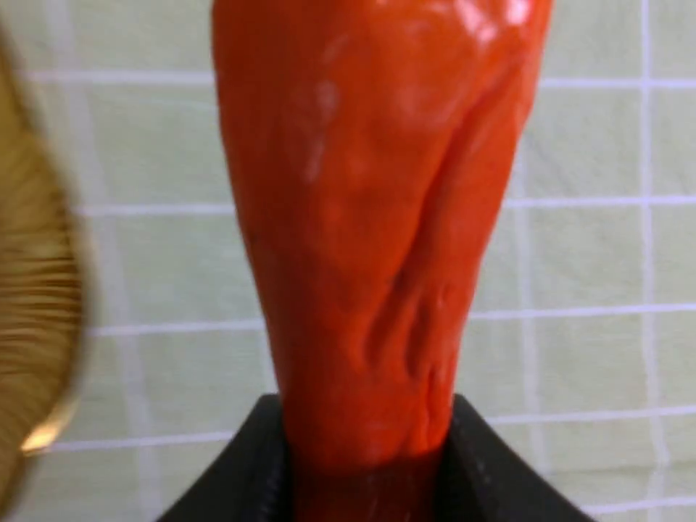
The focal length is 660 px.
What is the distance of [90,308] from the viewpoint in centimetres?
19.5

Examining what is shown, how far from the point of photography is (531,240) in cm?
21.8

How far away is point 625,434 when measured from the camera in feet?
0.793

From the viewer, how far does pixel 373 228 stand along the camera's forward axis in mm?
72

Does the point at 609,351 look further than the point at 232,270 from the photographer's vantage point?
Yes

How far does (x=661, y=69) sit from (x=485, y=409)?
0.411 feet

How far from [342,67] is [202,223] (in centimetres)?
13.9

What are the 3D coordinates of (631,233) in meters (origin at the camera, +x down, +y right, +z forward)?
(-0.009, 0.096, 0.225)

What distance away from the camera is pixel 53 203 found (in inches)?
7.28

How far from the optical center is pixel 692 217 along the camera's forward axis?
0.750 feet

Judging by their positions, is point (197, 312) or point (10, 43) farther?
point (197, 312)

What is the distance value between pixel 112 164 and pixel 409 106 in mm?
140

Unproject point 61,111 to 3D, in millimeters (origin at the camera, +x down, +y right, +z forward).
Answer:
(-41, -77, 178)

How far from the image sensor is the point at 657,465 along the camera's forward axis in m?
0.247

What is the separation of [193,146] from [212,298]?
4.6 centimetres

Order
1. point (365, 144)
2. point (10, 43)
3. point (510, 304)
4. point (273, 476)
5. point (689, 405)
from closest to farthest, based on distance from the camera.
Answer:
point (365, 144) < point (273, 476) < point (10, 43) < point (510, 304) < point (689, 405)

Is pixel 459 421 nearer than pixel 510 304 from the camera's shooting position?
Yes

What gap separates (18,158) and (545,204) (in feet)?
0.520

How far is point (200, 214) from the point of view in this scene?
0.637 feet

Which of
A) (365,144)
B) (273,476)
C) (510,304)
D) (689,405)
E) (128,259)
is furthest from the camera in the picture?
(689,405)

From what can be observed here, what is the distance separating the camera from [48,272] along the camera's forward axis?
187mm

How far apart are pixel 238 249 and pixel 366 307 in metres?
0.128

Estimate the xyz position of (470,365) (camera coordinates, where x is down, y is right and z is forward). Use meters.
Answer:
(0.036, 0.042, 0.224)
